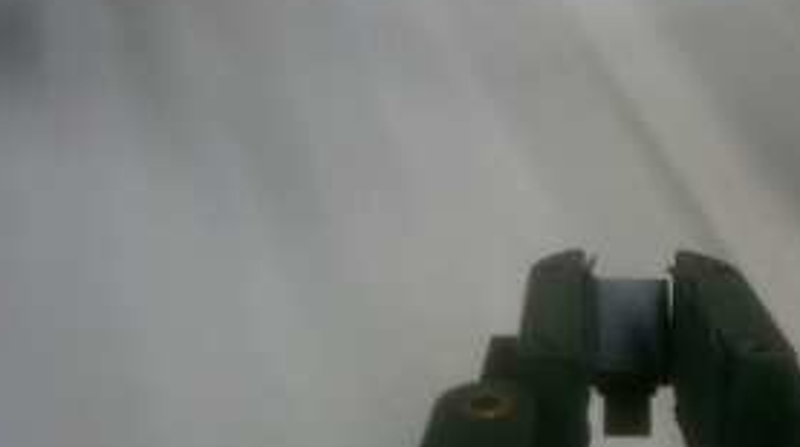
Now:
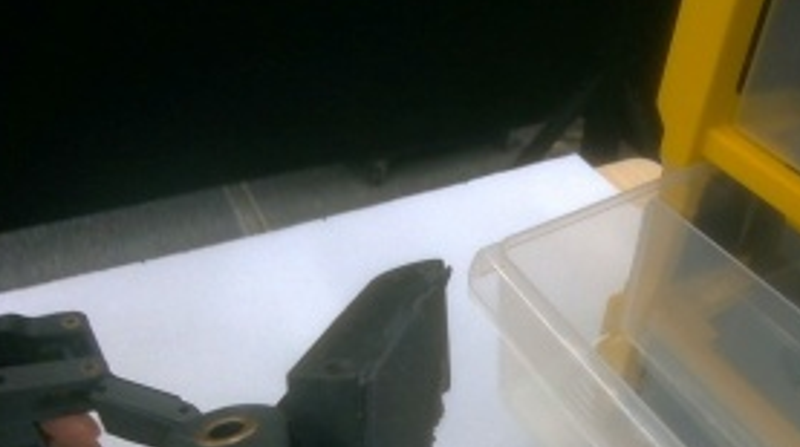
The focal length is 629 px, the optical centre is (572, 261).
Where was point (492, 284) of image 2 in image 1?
out of view
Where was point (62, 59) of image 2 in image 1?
out of view
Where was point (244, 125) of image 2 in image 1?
out of view
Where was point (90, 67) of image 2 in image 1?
out of view
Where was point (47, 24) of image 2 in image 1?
out of view
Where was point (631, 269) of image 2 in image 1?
out of view
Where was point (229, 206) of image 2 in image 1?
out of view
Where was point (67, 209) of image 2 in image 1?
out of view
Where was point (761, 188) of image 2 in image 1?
out of view
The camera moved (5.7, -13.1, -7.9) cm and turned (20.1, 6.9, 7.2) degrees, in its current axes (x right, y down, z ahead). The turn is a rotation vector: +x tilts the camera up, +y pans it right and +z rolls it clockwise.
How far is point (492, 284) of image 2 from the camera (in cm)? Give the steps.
Same point in image 1: out of view, so can't triangulate
Estimated depth ~ 18.7 cm
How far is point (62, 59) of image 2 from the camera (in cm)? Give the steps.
Same point in image 1: out of view, so can't triangulate
Estimated depth ~ 112.5 cm
